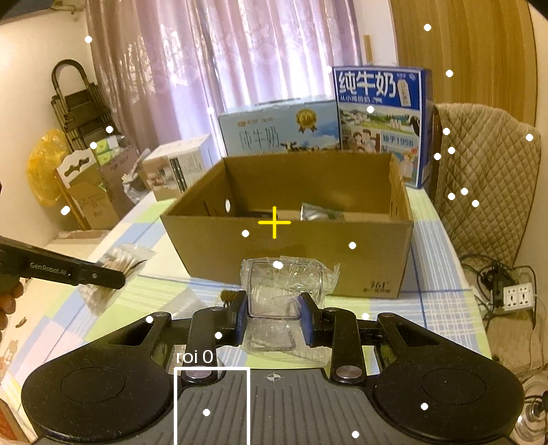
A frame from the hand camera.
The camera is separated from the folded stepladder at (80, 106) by 52 inches.
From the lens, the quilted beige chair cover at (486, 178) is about 21 inches away.
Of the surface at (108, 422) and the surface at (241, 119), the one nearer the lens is the surface at (108, 422).
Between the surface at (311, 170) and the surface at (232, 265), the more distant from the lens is the surface at (311, 170).
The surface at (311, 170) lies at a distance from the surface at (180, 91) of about 56 inches.
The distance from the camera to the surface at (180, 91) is 55 inches.
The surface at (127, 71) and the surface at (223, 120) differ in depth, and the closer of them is the surface at (223, 120).
